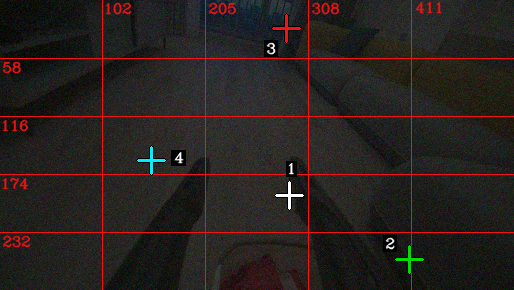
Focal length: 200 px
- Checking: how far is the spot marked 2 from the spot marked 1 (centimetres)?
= 43.2
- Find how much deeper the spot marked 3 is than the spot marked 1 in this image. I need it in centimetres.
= 267.6
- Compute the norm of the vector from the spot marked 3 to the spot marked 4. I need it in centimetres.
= 360.4
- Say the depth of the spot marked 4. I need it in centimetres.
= 81.9
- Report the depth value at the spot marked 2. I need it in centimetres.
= 56.7
